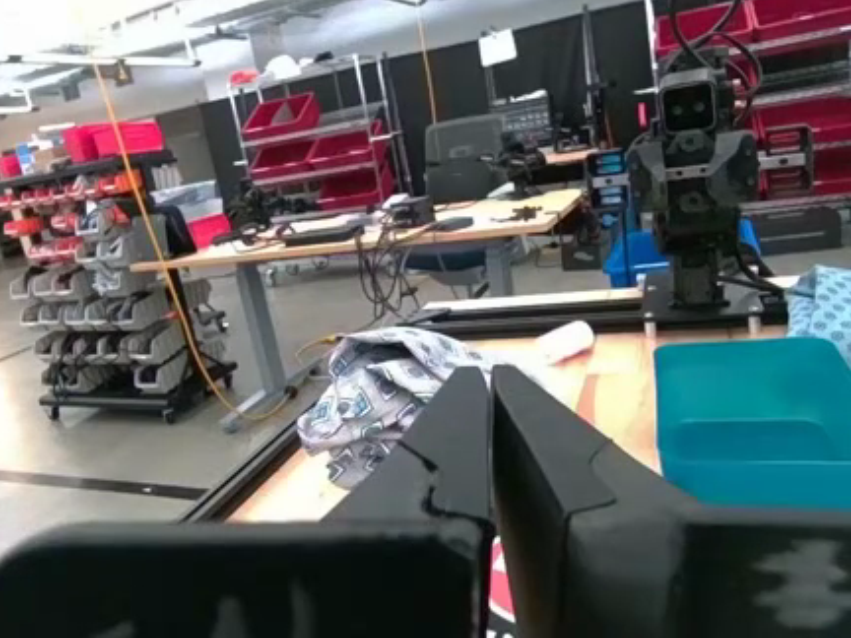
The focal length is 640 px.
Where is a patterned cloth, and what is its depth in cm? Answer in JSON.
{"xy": [394, 363], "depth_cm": 46.9}
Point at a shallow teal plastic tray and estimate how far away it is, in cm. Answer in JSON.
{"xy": [779, 434], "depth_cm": 47.7}
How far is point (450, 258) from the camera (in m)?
2.808
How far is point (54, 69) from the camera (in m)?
5.477
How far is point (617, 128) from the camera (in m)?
4.064
